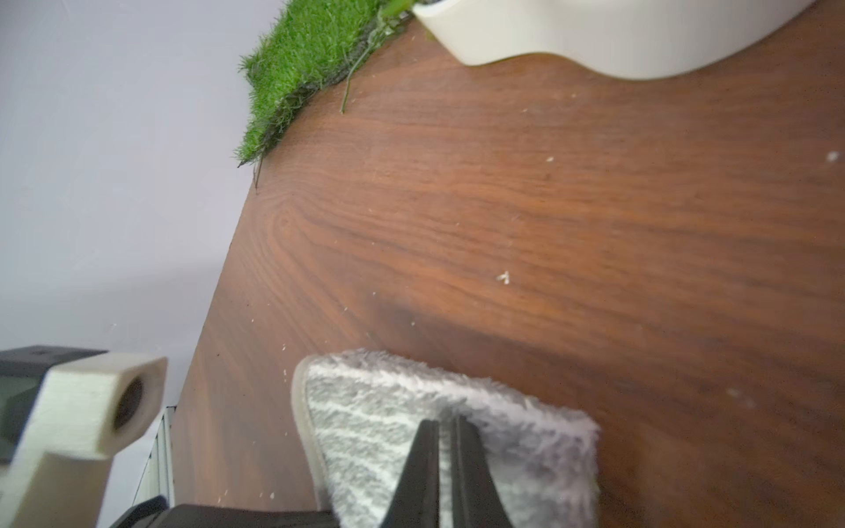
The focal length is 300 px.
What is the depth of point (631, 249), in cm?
9.2
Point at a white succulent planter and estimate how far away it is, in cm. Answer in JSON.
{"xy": [632, 39], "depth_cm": 8.5}
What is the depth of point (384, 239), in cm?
17.6
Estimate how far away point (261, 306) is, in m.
0.296
